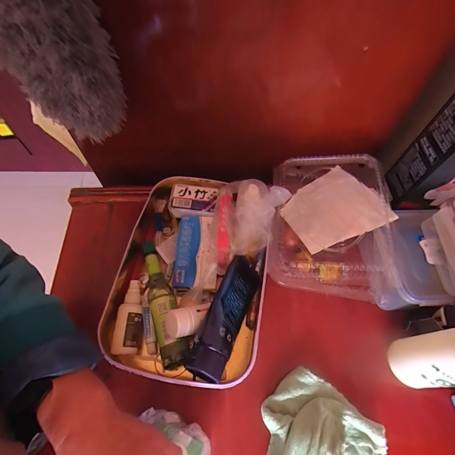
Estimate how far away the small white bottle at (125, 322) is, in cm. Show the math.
Edge pixels: (138, 280), (123, 355)
Physical span: about 10.8 cm
Span in pixels = sqrt((138 - 123)^2 + (355 - 280)^2) = 76 px
Focal length: about 270 px
Depth = focal length * physical span / span in pixels = 270 * 10.8 / 76 = 38.4 cm
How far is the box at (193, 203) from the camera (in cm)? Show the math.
Edge pixels: (169, 200), (216, 200)
Physical span: about 7.9 cm
Span in pixels = 216 - 169 = 47 px
Depth = focal length * physical span / span in pixels = 270 * 7.9 / 47 = 45.4 cm
